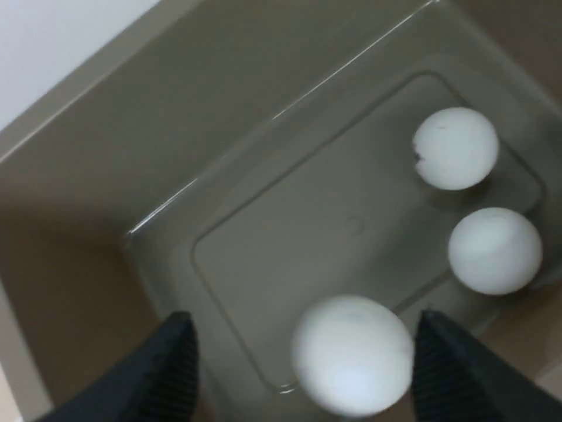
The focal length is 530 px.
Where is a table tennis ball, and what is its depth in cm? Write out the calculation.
Position in the image: (455, 139)
Edge pixels: (451, 107), (461, 189)
Apparent size = sqrt((461 - 451)^2 + (189 - 107)^2) = 83 px
Actual size ≈ 4.0 cm
Distance = focal length * actual size / apparent size = 530 * 4.0 / 83 = 25.5 cm
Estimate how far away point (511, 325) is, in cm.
24.2
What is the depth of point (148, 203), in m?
0.314
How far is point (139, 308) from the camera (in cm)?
29.7
